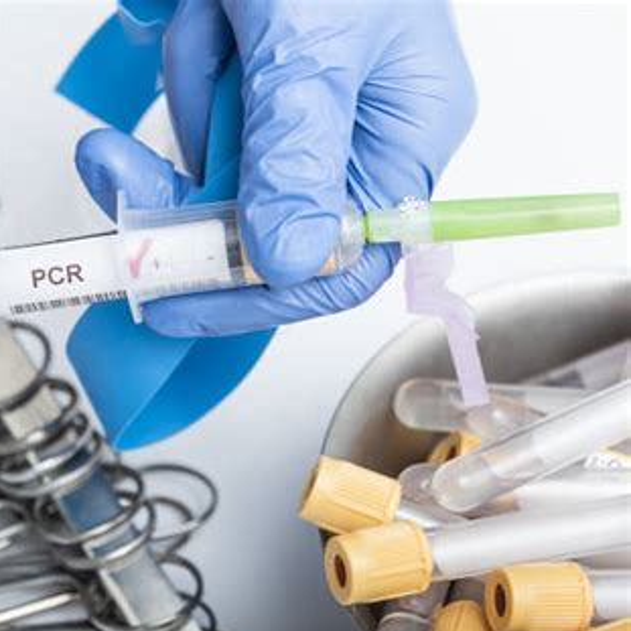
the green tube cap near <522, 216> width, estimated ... 8 mm.
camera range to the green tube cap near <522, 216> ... 586 mm.
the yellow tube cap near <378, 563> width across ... 16 mm.
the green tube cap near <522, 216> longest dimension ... 42 mm.
